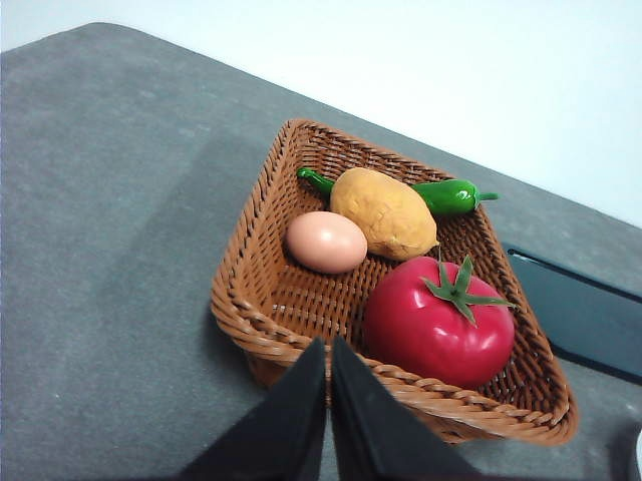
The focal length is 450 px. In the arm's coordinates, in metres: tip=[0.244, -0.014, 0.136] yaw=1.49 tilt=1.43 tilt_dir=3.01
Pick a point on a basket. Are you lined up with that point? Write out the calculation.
Basket: at (264, 238)
Spot straight below the gripper: below the image
Gap right in the image ≈ -0.020 m
Gap up in the image ≈ 0.146 m
Image right, in the arm's axes = (cos(yaw), sin(yaw)) = (cos(1.49), sin(1.49)) = (0.081, 0.997)
Image up, in the arm's axes = (-sin(yaw), cos(yaw)) = (-0.997, 0.081)
Move = gap right × image right + gap up × image up = -0.020 × (0.081, 0.997) + 0.146 × (-0.997, 0.081) = (-0.147, -0.008) m
Target = tip + move = (0.244, -0.014) + (-0.147, -0.008) = (0.097, -0.022) m
Length of the move = √((-0.147)² + (-0.008)²) = 0.147 m
Lined up (within 0.02 m)? 0.147 ≥ 0.02, so no
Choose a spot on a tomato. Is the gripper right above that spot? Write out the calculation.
Tomato: at (438, 322)
Spot straight below the gripper: below the image
Gap right in the image ≈ 0.076 m
Gap up in the image ≈ 0.092 m
Image right, in the arm's axes = (cos(yaw), sin(yaw)) = (cos(1.49), sin(1.49)) = (0.081, 0.997)
Image up, in the arm's axes = (-sin(yaw), cos(yaw)) = (-0.997, 0.081)
Move = gap right × image right + gap up × image up = 0.076 × (0.081, 0.997) + 0.092 × (-0.997, 0.081) = (-0.086, 0.083) m
Target = tip + move = (0.244, -0.014) + (-0.086, 0.083) = (0.158, 0.069) m
Length of the move = √((-0.086)² + 0.083²) = 0.120 m
Lined up (within 0.02 m)? 0.120 ≥ 0.02, so no
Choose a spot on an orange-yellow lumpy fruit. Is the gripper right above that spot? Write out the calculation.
Orange-yellow lumpy fruit: at (386, 212)
Spot straight below the gripper: below the image
Gap right in the image ≈ 0.064 m
Gap up in the image ≈ 0.219 m
Image right, in the arm's axes = (cos(yaw), sin(yaw)) = (cos(1.49), sin(1.49)) = (0.081, 0.997)
Image up, in the arm's axes = (-sin(yaw), cos(yaw)) = (-0.997, 0.081)
Move = gap right × image right + gap up × image up = 0.064 × (0.081, 0.997) + 0.219 × (-0.997, 0.081) = (-0.213, 0.082) m
Target = tip + move = (0.244, -0.014) + (-0.213, 0.082) = (0.031, 0.068) m
Length of the move = √((-0.213)² + 0.082²) = 0.228 m
Lined up (within 0.02 m)? 0.228 ≥ 0.02, so no
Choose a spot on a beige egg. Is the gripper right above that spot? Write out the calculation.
Beige egg: at (326, 242)
Spot straight below the gripper: below the image
Gap right in the image ≈ 0.022 m
Gap up in the image ≈ 0.178 m
Image right, in the arm's axes = (cos(yaw), sin(yaw)) = (cos(1.49), sin(1.49)) = (0.081, 0.997)
Image up, in the arm's axes = (-sin(yaw), cos(yaw)) = (-0.997, 0.081)
Move = gap right × image right + gap up × image up = 0.022 × (0.081, 0.997) + 0.178 × (-0.997, 0.081) = (-0.176, 0.036) m
Target = tip + move = (0.244, -0.014) + (-0.176, 0.036) = (0.068, 0.022) m
Length of the move = √((-0.176)² + 0.036²) = 0.180 m
Lined up (within 0.02 m)? 0.180 ≥ 0.02, so no
